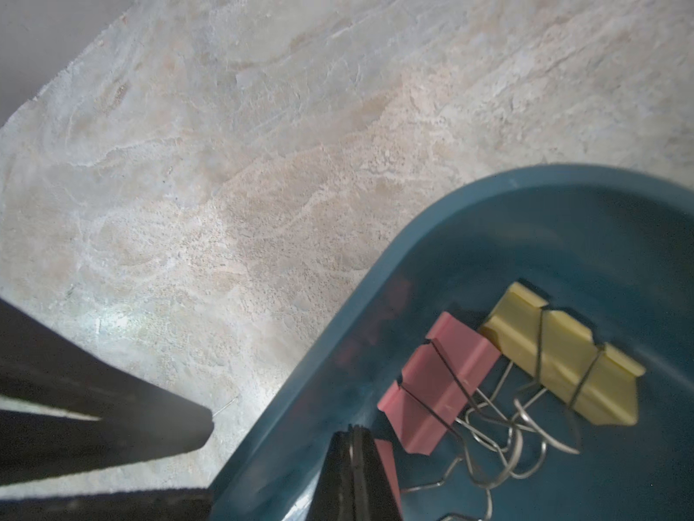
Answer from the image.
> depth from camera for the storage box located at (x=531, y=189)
75 mm
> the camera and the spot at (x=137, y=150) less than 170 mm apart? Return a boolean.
false
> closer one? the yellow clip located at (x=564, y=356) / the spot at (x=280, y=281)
the yellow clip located at (x=564, y=356)
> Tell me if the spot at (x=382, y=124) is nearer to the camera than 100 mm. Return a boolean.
false
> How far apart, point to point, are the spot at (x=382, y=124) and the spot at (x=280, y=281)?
100 mm
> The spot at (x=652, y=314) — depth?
93 mm
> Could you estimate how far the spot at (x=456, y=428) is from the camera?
120 mm
